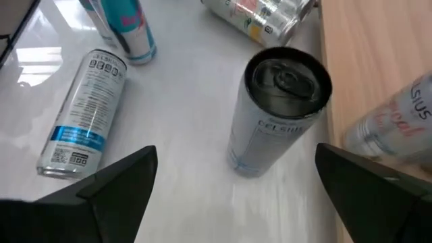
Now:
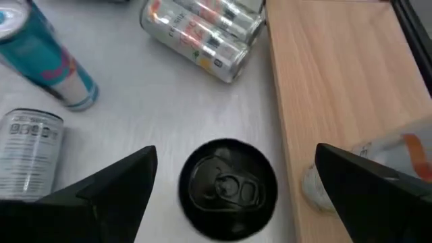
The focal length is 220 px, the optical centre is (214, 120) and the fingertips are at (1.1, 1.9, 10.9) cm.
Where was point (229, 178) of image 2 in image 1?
[286, 75]
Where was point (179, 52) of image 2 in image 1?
[231, 24]
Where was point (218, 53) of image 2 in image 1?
[269, 22]
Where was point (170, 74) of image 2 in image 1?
[220, 43]
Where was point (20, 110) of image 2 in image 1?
[98, 50]
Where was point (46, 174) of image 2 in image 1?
[111, 106]
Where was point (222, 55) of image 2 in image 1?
[272, 24]
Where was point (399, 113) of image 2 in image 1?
out of view
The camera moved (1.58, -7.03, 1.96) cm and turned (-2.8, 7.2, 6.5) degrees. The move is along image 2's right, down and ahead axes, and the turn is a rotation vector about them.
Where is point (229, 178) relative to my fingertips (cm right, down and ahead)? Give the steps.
Same point in image 1: (286, 75)
Lens distortion: small
With the camera's turn undone = (286, 75) rotated by (2.8, -7.2, -6.5) degrees = (251, 59)
Parallax in y = 59 - 178 = -119 px
Pixels from centre = 59 - 120 = -61 px
Depth = (focal length * move down - pixels from centre * move ahead) / parallax = (220 * (-7.03) - (-61) * 1.96) / (-119) = (-1546.6 - (-119.56)) / (-119) = -1427.04 / (-119) = 12.0 cm
Right of the camera = (x - centre x) * depth / focal length = (229 - 214) * 12.0 / 220 = 0.8 cm
Down from the camera = (y - centre y) * depth / focal length = (178 - 120) * 12.0 / 220 = 3.2 cm
From the fingertips = (right, down, depth) - fingertips = (0.8, 3.2, 12.0) - (1.1, 1.9, 10.9) = (-0.3, 1.3, 1.1) cm
Between the fingers? maybe
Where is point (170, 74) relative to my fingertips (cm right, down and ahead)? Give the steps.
Same point in image 1: (220, 43)
Lens distortion: small
With the camera's turn undone = (220, 43) rotated by (2.8, -7.2, -6.5) degrees = (183, 32)
Parallax in y = 32 - 74 = -42 px
Pixels from centre = 32 - 120 = -88 px
Depth = (focal length * move down - pixels from centre * move ahead) / parallax = (220 * (-7.03) - (-88) * 1.96) / (-42) = (-1546.6 - (-172.48)) / (-42) = -1374.12 / (-42) = 32.7 cm
Right of the camera = (x - centre x) * depth / focal length = (170 - 214) * 32.7 / 220 = -6.5 cm
Down from the camera = (y - centre y) * depth / focal length = (74 - 120) * 32.7 / 220 = -6.8 cm
From the fingertips = (right, down, depth) - fingertips = (-6.5, -6.8, 32.7) - (1.1, 1.9, 10.9) = (-7.6, -8.7, 21.8) cm
Between the fingers? no
